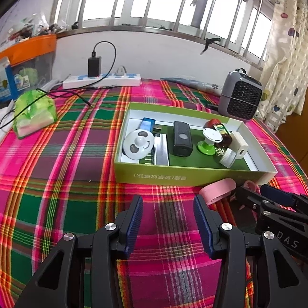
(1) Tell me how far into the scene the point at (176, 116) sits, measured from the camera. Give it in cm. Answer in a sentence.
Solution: From the lens, the point at (176, 116) is about 26.8 centimetres away.
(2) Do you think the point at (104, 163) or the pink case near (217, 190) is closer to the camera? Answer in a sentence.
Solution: Measured from the camera, the closer of the point at (104, 163) and the pink case near (217, 190) is the pink case near (217, 190).
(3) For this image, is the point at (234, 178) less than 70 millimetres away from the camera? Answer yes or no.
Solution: No.
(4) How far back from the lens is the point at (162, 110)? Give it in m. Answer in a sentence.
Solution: The estimated depth of the point at (162, 110) from the camera is 0.259 metres.
